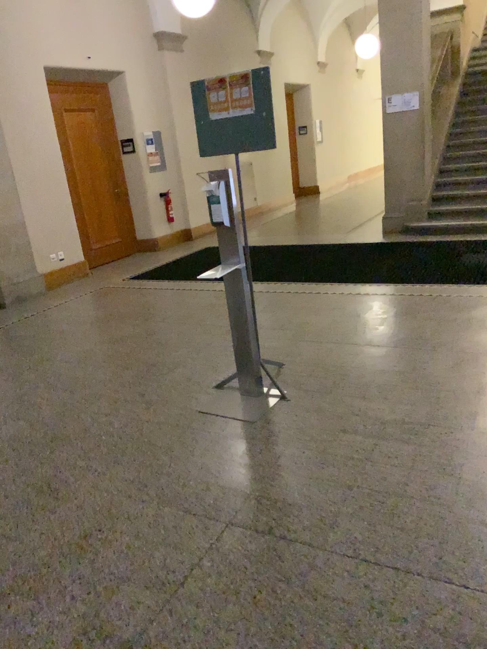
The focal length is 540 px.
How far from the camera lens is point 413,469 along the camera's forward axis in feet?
7.79

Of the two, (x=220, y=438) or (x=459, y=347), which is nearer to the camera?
(x=220, y=438)

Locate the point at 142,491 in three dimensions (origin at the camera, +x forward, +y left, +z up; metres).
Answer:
(2.45, 0.46, -0.80)

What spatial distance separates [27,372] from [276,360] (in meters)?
1.90

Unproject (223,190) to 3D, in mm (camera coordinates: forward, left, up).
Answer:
(2834, 101, 673)

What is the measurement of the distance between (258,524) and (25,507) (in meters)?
1.11

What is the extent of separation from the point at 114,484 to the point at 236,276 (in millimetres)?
1283

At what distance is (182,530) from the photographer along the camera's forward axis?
2176 millimetres

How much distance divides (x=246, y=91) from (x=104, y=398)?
205 cm

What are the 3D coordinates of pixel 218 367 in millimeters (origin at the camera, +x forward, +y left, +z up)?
(3736, 169, -350)

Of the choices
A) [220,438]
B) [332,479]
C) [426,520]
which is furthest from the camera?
[220,438]

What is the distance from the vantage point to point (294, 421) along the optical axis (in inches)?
115

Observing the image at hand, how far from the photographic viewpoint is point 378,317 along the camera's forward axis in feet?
14.3

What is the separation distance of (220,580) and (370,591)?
1.69ft

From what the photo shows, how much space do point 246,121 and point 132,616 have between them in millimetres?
2362

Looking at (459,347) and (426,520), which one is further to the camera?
(459,347)

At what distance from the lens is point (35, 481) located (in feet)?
8.69

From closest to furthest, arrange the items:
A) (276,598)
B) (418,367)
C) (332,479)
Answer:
1. (276,598)
2. (332,479)
3. (418,367)

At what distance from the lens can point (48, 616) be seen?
72.3 inches

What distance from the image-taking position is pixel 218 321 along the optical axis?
4.70 meters

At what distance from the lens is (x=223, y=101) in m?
2.94

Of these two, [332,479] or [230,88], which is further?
[230,88]

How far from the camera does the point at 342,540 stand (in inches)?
79.3
